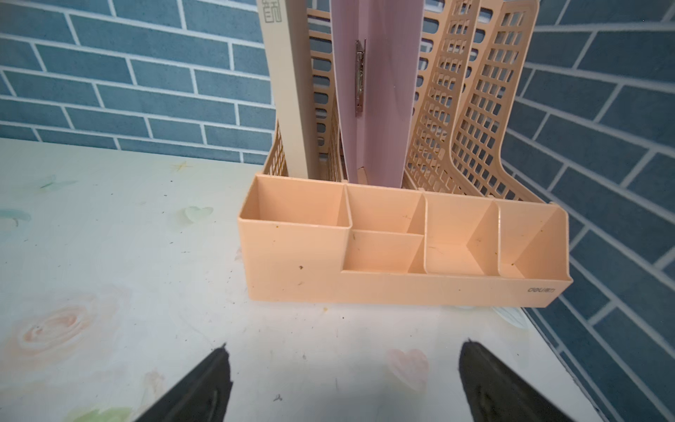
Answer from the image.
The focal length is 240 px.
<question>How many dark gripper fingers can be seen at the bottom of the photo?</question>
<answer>There are two gripper fingers.</answer>
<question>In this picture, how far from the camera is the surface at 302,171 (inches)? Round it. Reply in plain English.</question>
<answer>It's roughly 9 inches from the lens.</answer>
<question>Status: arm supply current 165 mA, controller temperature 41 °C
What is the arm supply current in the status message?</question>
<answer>165 mA</answer>
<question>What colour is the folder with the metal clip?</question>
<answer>Light purple or pink</answer>
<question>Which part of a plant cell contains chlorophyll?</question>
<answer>The chloroplasts</answer>
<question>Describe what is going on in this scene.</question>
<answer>A desk organizer stands on a pale surface with faint floral patterns, holding a folder and another upright item in its slotted back section. Its small front compartments look empty. Behind it are walls with a brick pattern, and a gripper reaches in from the bottom edge.</answer>
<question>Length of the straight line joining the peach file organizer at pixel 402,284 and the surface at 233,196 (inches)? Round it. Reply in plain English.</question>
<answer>That's roughly 11 inches.</answer>
